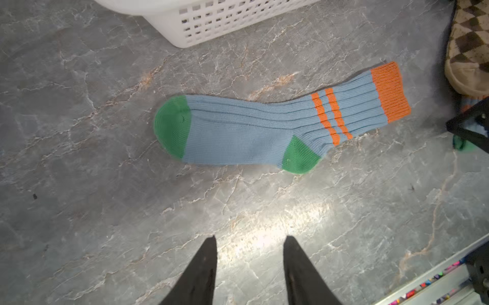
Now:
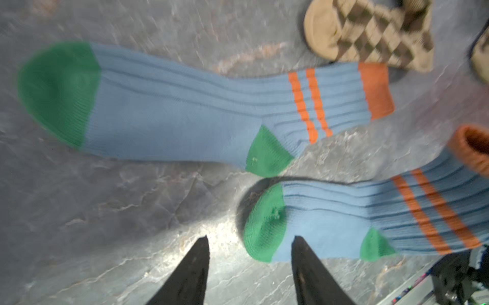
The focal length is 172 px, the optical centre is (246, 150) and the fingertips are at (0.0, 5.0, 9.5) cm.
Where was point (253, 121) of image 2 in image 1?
[286, 133]
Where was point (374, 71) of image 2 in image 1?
[389, 79]
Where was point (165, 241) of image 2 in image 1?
[221, 223]
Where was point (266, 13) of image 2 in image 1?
[280, 52]
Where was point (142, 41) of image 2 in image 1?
[198, 90]
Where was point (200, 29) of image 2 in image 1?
[234, 75]
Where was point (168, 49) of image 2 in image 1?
[214, 92]
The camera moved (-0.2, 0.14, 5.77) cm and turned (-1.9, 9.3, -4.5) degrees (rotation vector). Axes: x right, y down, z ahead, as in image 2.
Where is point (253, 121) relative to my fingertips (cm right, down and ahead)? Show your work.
In image 1: (286, 133)
Lens distortion: small
Corrected for the turn = (286, 133) rotated by (1.9, -9.3, 4.5) degrees = (259, 130)
Parallax in y = 130 - 121 = 9 px, too small to triangulate
Estimated depth ≈ 16.1 cm
Right of the camera = (x - centre x) * depth / focal length = (253 - 246) * 16.1 / 172 = 0.7 cm
Down from the camera = (y - centre y) * depth / focal length = (121 - 150) * 16.1 / 172 = -2.7 cm
Offset = (right, down, depth) - fingertips = (0.7, -2.7, 16.1) - (0.0, 5.0, 9.5) = (0.7, -7.7, 6.6) cm
Is that point where the fingertips would close? no
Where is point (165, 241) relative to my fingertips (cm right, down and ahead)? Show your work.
In image 1: (221, 223)
Lens distortion: small
Corrected for the turn = (221, 223) rotated by (1.9, -9.3, 4.5) degrees = (186, 216)
Parallax in y = 216 - 241 = -25 px
Pixels from centre = 216 - 150 = 66 px
Depth = (focal length * move down - pixels from centre * move ahead) / parallax = (172 * 0.14 - 66 * 5.77) / (-25) = (24.08 - 380.82) / (-25) = -356.74 / (-25) = 14.3 cm
Right of the camera ≈ -6.7 cm
Down from the camera ≈ 7.1 cm
Offset = (right, down, depth) - fingertips = (-6.7, 7.1, 14.3) - (0.0, 5.0, 9.5) = (-6.7, 2.1, 4.8) cm
Is that point where the fingertips would close? no
